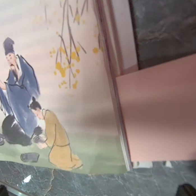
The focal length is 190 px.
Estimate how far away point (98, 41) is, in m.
0.11
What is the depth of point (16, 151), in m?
0.18
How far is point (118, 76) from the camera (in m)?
0.11
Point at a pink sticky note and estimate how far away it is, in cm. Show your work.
Pixel: (169, 110)
Opposite edges: (157, 65), (178, 160)
Apparent size = √((178 - 157)² + (160 - 65)²) = 97 px
True size ≈ 5.3 cm
Depth = focal length · true size / apparent size = 190 · 5.3 / 97 = 10.4 cm
